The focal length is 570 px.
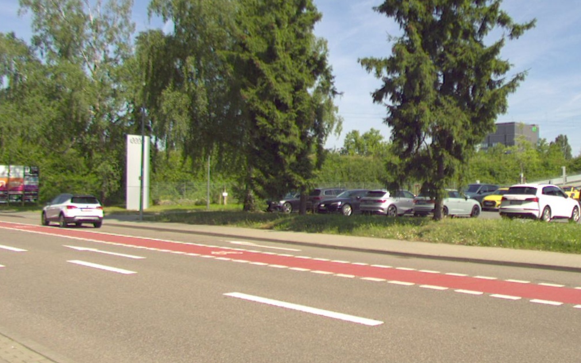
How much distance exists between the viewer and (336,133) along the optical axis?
112ft

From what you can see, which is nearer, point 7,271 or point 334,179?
point 7,271

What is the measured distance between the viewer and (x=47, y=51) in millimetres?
51960

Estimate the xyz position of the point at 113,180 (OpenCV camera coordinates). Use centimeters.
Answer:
(-1605, -14, 5600)

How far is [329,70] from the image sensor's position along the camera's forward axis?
26.3 meters

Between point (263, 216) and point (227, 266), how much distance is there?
50.7 ft

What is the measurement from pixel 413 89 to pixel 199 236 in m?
10.8

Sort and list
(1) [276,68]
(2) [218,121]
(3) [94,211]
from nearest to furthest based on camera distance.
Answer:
(1) [276,68] → (3) [94,211] → (2) [218,121]

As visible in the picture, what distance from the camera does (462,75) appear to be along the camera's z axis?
20.1 metres

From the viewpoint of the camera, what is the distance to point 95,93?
1781 inches

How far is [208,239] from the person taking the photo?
76.4ft

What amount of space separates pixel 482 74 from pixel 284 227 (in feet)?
35.3

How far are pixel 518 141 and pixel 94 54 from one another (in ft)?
113

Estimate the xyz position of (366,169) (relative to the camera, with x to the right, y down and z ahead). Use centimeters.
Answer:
(919, -146, 6807)

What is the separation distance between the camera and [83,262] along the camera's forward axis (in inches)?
539

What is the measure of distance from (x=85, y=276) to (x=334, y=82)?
17473 mm

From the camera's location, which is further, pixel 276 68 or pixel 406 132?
pixel 276 68

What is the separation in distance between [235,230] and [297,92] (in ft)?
21.4

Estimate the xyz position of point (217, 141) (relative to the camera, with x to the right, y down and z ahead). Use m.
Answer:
(-3.49, -1.94, 29.13)

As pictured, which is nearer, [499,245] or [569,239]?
[569,239]

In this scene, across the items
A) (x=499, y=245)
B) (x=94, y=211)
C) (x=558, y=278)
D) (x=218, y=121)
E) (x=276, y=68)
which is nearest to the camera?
(x=558, y=278)

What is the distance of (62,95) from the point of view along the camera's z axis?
154 ft

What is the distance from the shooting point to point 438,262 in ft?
49.0
